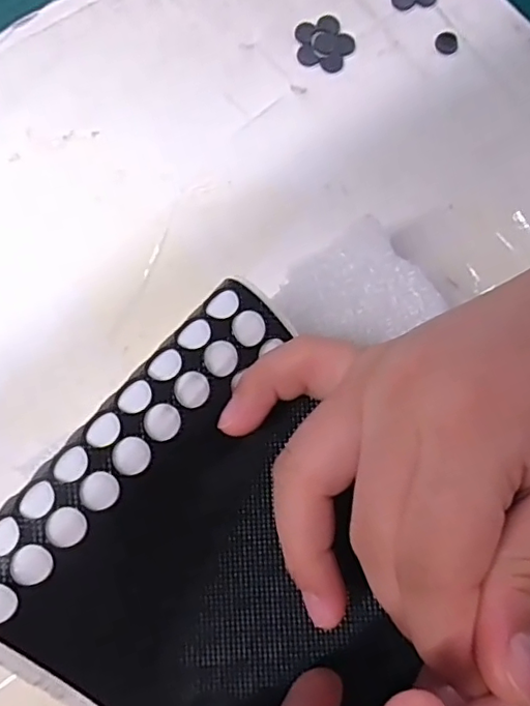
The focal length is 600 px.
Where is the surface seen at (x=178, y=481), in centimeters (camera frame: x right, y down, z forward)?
(-2.5, 3.7, 17.2)

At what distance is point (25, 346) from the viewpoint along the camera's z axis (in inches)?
9.29

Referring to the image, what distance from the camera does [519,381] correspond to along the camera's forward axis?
13.0cm

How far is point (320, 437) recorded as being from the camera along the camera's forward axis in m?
0.15

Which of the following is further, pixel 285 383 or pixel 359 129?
pixel 359 129

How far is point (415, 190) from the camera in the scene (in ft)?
0.84

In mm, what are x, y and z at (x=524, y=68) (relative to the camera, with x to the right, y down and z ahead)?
(117, -128, 274)

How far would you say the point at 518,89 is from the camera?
0.898 feet

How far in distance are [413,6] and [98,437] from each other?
24.2 centimetres

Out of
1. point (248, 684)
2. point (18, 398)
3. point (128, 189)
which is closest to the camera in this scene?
point (248, 684)

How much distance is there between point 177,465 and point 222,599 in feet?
0.14

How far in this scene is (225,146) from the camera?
259mm

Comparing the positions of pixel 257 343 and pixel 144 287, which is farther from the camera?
pixel 144 287

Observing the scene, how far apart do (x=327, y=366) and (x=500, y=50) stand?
0.644ft

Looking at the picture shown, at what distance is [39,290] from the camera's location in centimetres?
24.1

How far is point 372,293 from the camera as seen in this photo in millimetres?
205

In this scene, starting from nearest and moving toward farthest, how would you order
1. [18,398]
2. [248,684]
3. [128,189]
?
1. [248,684]
2. [18,398]
3. [128,189]

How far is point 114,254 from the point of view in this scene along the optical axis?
245 mm

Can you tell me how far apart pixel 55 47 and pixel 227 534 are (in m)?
0.22

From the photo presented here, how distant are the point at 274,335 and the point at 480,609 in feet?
0.30

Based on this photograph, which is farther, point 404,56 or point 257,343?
point 404,56

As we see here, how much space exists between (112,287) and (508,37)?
21.2cm

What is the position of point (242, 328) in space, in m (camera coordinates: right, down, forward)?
(-0.007, -0.007, 0.179)
